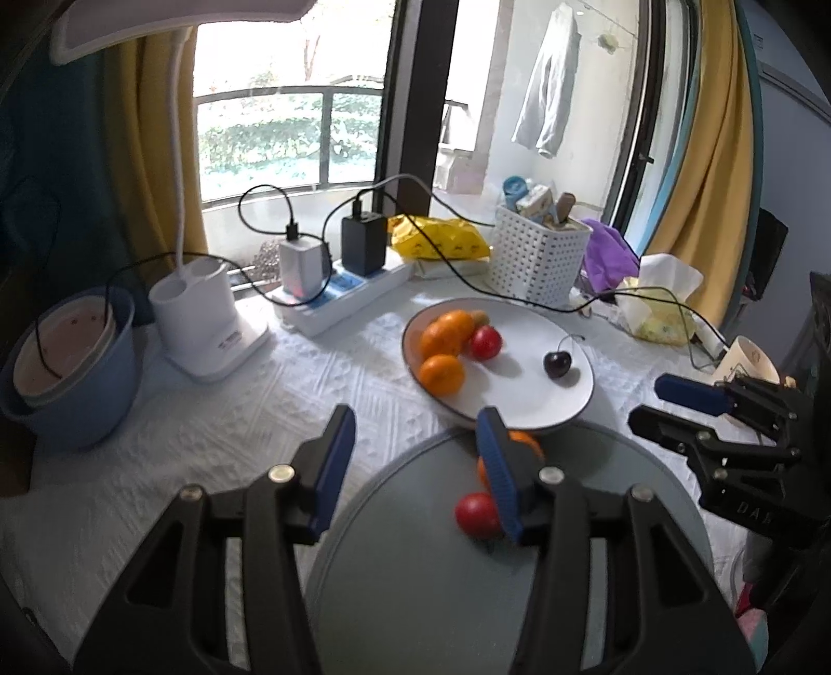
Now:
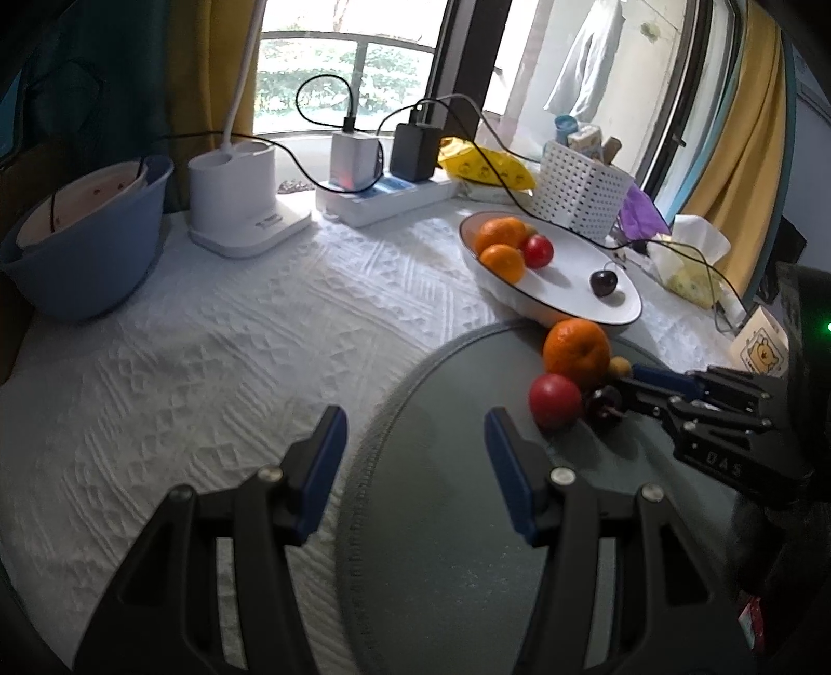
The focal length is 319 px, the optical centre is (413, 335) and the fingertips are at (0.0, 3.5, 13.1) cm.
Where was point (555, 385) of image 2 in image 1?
[479, 503]
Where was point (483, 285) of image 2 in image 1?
[425, 396]
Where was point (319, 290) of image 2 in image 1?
[276, 416]
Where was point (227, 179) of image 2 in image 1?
[186, 307]
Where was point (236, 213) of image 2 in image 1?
[199, 337]
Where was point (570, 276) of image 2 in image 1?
[522, 360]
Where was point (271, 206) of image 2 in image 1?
[231, 321]
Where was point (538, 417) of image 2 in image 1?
[465, 532]
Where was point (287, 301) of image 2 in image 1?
[250, 429]
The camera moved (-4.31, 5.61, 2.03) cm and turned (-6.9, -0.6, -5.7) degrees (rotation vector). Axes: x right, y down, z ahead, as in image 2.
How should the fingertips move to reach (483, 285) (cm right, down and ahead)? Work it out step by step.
Match in image 1: (425, 396)
Lens distortion: small
With the camera's turn undone = (425, 396) rotated by (6.9, 0.6, 5.7) degrees = (424, 358)
Parallax in y = 358 - 285 = 73 px
Pixels from centre = 358 - 335 = 23 px
Depth = (focal length * move down - pixels from centre * move ahead) / parallax = (319 * 5.61 - 23 * 2.03) / 73 = (1789.59 - 46.69) / 73 = 1742.9 / 73 = 23.9 cm
Right of the camera: about 5.4 cm
Down from the camera: about -3.8 cm
From the fingertips = (right, down, depth) - fingertips = (5.4, -3.8, 23.9) - (0.0, 3.5, 13.1) = (5.4, -7.3, 10.8) cm
If I closed now, would that point be between the fingertips? no
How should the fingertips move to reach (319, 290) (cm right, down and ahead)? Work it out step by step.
Match in image 1: (276, 416)
Lens distortion: too large to triangulate
Depth: about 21.2 cm
Right of the camera: about -6.5 cm
Down from the camera: about -3.1 cm
From the fingertips = (right, down, depth) - fingertips = (-6.5, -3.1, 21.2) - (0.0, 3.5, 13.1) = (-6.5, -6.6, 8.1) cm
If I closed now, would that point be between the fingertips? no
